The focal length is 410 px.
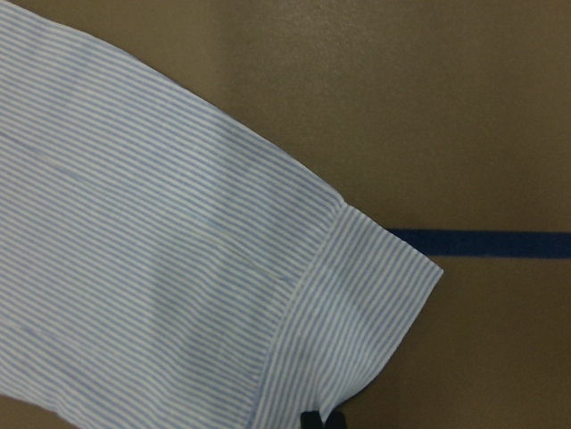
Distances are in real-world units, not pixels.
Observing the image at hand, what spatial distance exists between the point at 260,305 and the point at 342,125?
0.076 metres

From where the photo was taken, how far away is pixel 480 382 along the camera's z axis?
154 millimetres

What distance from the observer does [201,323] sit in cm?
15.7

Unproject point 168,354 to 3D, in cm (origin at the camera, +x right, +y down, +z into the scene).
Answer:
(-4.5, 5.3, 15.7)

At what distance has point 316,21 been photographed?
0.163 meters

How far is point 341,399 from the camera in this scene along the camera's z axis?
151 mm

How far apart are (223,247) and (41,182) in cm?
8.0

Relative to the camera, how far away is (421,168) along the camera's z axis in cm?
15.8

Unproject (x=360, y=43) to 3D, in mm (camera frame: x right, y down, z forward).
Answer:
(29, -66, 161)

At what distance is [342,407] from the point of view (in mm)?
157

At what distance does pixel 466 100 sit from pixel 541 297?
79 mm

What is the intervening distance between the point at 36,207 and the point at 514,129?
7.51 inches

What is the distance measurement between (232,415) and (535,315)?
0.388ft

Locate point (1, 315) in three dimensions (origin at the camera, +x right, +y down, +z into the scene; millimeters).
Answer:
(-114, 41, 164)

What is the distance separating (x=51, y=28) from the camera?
0.169 metres

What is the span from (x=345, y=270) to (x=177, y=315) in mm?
67

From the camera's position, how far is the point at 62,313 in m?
0.163

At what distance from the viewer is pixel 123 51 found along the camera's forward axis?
6.57 inches
